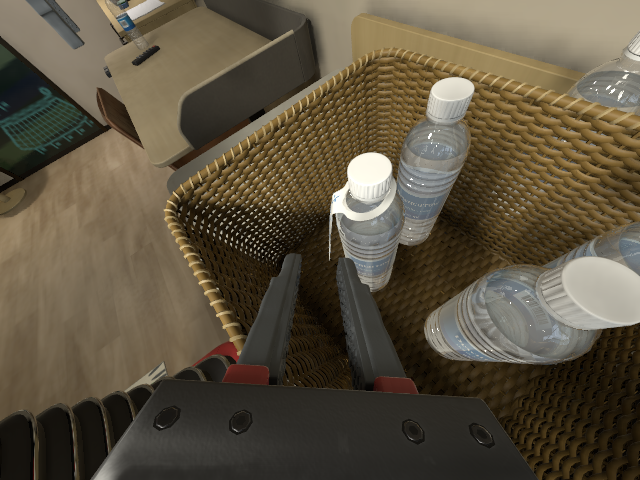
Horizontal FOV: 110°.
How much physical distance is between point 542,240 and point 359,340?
32.6 cm

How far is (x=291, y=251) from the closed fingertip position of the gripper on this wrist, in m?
0.248

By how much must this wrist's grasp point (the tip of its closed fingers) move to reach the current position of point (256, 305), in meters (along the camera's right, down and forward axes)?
(-0.063, 0.046, 0.057)

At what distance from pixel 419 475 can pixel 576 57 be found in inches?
22.41

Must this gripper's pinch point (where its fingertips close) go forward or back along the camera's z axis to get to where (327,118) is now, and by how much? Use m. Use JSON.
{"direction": "forward", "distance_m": 0.144}

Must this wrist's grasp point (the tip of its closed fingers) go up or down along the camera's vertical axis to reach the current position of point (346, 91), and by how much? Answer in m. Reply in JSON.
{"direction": "up", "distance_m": 0.221}

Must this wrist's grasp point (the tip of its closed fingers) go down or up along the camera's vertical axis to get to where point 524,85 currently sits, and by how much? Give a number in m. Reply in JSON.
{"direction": "up", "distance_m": 0.168}

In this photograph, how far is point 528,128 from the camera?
231 mm

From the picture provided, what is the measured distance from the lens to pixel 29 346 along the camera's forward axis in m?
1.512

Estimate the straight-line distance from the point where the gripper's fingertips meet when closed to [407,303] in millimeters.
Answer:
222

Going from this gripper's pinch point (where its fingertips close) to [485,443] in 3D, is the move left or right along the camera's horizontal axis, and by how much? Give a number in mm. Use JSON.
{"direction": "right", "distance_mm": 35}

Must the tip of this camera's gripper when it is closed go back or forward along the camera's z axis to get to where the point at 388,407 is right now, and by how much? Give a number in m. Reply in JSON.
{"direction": "back", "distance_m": 0.114}

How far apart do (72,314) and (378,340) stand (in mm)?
2336

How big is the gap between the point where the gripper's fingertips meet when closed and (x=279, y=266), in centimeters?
24.6

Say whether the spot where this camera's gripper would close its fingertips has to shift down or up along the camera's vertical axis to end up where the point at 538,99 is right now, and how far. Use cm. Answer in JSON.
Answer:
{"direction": "up", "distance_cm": 15.2}

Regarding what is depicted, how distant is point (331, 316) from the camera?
34.5 cm

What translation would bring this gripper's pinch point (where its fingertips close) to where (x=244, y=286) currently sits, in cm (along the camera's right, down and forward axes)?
(-8.0, 3.0, 7.2)

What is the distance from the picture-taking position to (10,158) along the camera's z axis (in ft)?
7.850

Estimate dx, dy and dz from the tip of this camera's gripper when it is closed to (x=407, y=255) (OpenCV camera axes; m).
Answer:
(0.143, 0.006, 0.199)

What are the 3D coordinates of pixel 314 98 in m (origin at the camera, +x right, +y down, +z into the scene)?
(-0.007, -0.177, 0.281)
